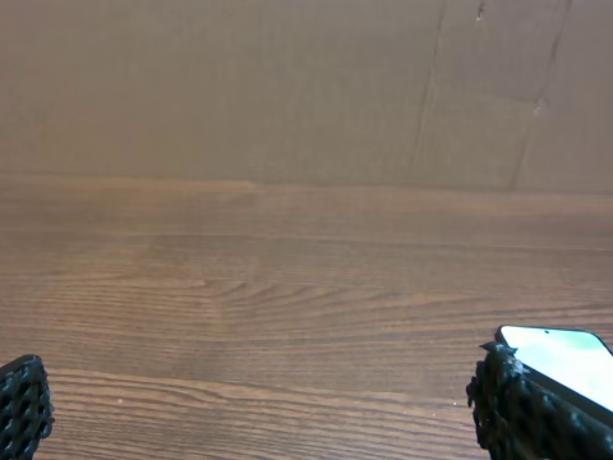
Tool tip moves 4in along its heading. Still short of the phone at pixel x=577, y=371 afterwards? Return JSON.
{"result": true}
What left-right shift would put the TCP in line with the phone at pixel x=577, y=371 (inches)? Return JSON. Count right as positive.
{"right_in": 9.3}
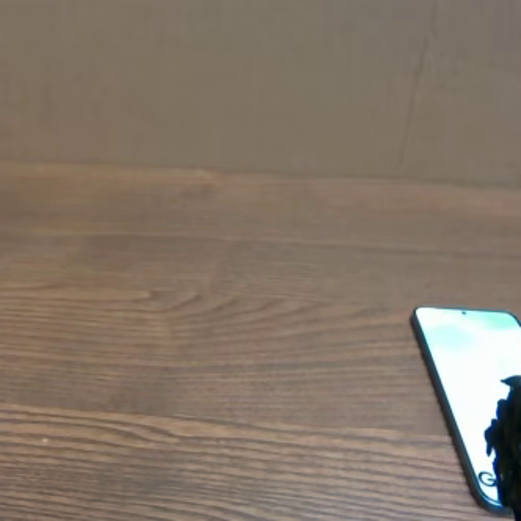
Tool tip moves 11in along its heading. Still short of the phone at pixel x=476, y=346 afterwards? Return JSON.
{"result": false}
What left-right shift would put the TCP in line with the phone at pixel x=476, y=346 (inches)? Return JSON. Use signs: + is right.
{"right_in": 7.0}
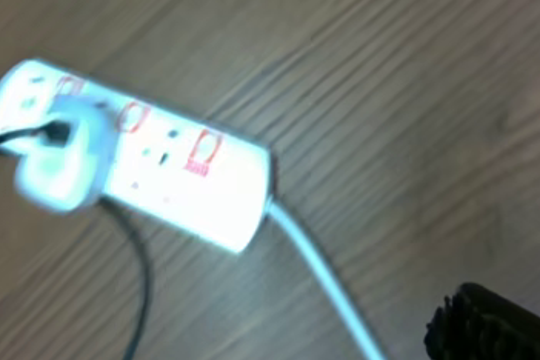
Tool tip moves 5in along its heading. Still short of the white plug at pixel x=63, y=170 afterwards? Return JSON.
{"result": true}
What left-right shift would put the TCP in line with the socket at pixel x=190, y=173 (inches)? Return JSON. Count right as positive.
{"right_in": -0.5}
